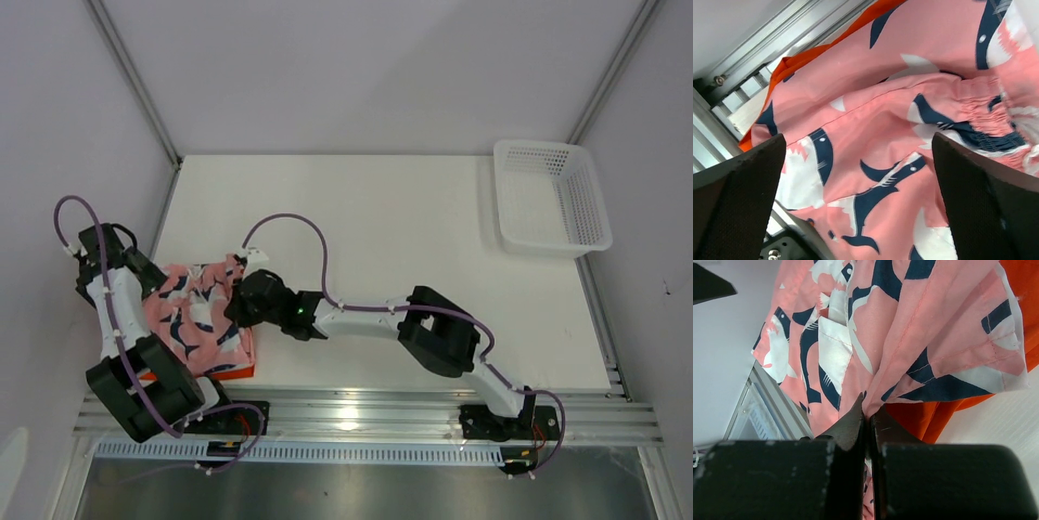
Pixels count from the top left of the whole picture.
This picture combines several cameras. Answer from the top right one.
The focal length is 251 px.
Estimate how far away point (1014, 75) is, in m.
0.17
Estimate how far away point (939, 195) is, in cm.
20.2
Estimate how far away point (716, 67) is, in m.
0.30
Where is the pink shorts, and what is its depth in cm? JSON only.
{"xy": [896, 144], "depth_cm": 19.3}
